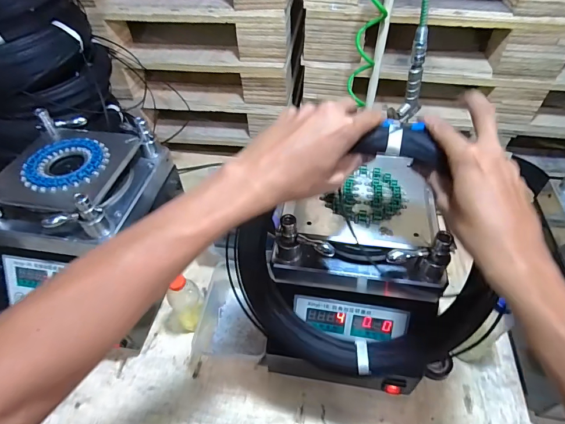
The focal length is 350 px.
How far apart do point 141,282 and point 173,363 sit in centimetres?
40.0

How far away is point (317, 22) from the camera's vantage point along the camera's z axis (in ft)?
2.572

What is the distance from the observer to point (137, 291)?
260mm

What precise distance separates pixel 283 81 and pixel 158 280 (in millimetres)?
760

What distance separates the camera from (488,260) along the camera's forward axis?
0.898ft

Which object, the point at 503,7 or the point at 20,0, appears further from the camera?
the point at 503,7

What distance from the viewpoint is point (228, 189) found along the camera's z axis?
0.288 meters

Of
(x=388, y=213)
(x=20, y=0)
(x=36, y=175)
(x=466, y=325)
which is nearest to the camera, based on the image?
(x=466, y=325)

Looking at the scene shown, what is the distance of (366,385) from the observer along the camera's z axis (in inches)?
20.69

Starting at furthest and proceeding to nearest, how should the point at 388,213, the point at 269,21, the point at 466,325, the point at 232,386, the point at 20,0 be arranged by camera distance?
1. the point at 269,21
2. the point at 20,0
3. the point at 232,386
4. the point at 388,213
5. the point at 466,325

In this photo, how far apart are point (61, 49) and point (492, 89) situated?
94.5cm

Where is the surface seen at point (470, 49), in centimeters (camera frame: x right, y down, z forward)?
(49.4, -42.6, 90.9)

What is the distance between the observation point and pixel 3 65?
62.8cm

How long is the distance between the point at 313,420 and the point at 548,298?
40.0 cm

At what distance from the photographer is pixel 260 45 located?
846 mm

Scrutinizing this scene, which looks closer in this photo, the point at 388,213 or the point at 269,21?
the point at 388,213

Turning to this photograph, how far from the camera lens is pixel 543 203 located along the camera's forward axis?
53.1cm

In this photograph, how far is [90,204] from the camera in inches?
17.69

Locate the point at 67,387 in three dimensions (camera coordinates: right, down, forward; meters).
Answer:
(-0.158, 0.129, 0.255)

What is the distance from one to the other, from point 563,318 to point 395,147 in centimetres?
19.2

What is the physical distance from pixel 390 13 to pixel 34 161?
69.3 centimetres

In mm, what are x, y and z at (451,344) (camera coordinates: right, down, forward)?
(191, 150, 386)

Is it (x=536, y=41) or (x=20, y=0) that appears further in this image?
(x=536, y=41)
